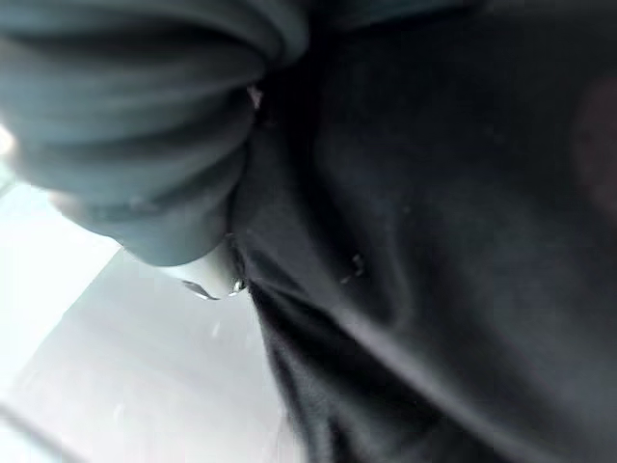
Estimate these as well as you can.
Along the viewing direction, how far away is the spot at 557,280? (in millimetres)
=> 76 mm
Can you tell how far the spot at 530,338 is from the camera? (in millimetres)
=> 70 mm
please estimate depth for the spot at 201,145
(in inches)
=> 2.8 in
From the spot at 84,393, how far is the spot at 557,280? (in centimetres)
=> 82.4 cm
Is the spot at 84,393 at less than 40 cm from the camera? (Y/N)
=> N
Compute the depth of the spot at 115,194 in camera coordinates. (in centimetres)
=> 7.4 cm
